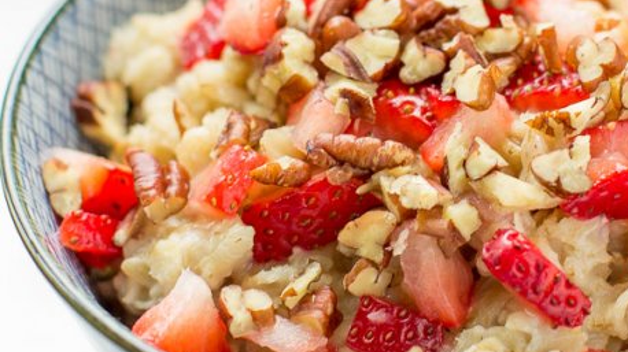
Side to side, the width of the chopped strawberry at 305,217 is about 0.01 m.
The maximum extent of the toasted nut piece at 359,151 is roughly 0.02 m.
The longest side of the chopped strawberry at 305,217 is approximately 0.02 m.
